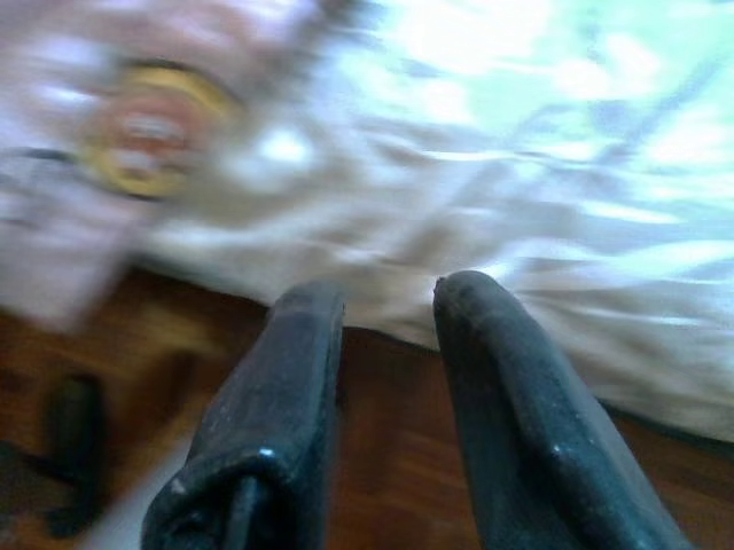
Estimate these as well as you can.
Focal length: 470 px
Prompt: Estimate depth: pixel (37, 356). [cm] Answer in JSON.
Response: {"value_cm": 85.9}

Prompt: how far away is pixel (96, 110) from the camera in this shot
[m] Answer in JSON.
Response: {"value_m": 0.227}

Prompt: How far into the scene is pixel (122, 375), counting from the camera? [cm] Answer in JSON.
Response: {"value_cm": 88.0}

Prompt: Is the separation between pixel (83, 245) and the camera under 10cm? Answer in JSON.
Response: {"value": false}

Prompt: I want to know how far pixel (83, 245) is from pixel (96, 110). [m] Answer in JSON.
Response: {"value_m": 0.079}

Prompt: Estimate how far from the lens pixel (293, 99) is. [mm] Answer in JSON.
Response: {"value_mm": 246}

